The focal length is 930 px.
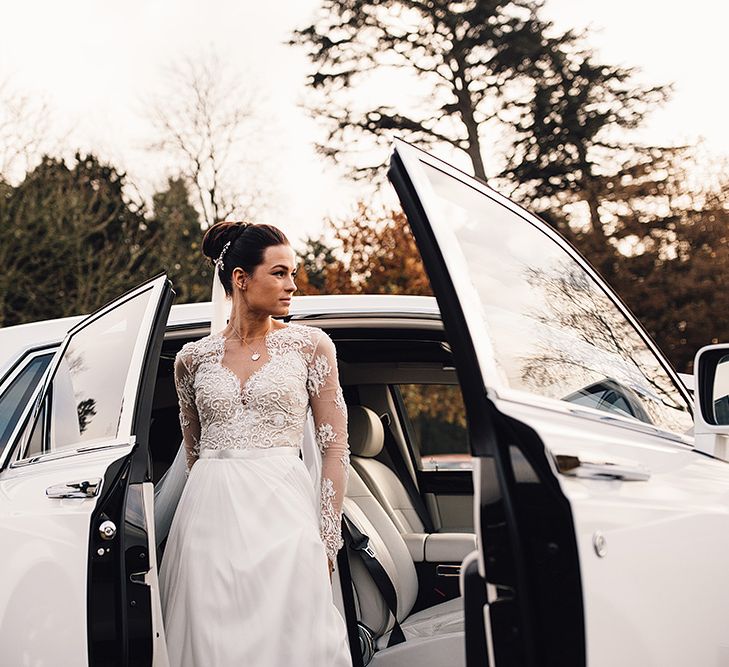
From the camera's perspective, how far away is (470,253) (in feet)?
6.97

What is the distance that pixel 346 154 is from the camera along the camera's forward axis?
2016 cm

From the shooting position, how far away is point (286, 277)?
345 cm

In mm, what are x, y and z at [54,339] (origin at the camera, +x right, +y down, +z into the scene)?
(-1170, 23, 3500)

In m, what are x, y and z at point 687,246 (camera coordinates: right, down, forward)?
(6.49, -1.75, 18.64)

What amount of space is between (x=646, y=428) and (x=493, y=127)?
60.2 ft

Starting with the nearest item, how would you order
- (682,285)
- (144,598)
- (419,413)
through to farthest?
(144,598) < (682,285) < (419,413)

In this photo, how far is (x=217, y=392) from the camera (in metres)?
3.37

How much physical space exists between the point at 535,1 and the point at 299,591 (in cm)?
1924

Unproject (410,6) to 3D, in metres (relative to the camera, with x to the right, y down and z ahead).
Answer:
(1.00, -7.10, 20.12)

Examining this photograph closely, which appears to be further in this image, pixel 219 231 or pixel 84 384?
pixel 219 231

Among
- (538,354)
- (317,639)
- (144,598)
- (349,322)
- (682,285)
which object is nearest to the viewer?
(538,354)

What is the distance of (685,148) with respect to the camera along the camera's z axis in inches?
756

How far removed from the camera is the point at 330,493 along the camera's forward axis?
329cm

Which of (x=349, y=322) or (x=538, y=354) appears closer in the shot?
(x=538, y=354)

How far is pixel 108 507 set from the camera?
2.56 meters

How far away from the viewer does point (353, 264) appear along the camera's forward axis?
22250 mm

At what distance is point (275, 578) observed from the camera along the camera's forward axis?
122 inches

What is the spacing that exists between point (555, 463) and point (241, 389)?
1.76 metres

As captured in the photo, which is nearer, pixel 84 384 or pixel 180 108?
pixel 84 384

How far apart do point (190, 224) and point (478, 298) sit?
21506mm

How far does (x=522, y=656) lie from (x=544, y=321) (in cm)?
89

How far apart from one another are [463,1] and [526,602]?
19.9 m
